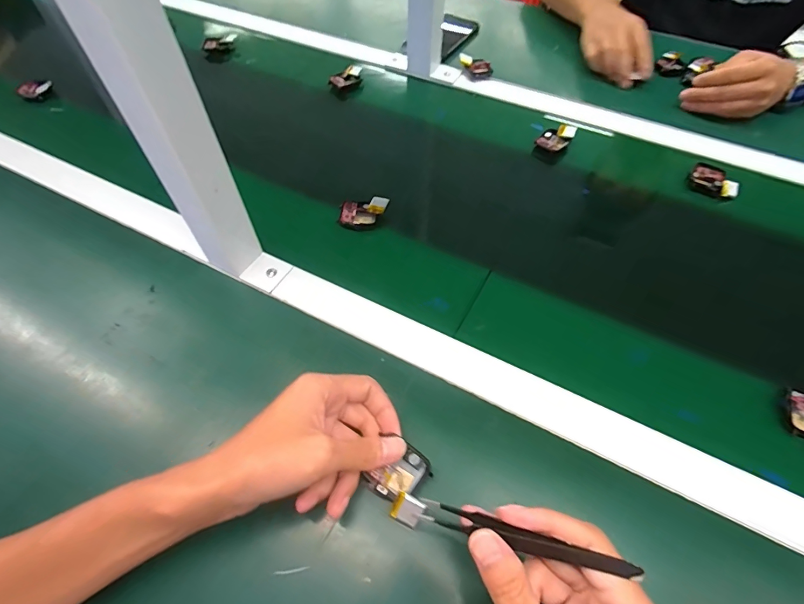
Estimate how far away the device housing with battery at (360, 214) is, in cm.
47.4
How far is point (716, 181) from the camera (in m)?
0.501
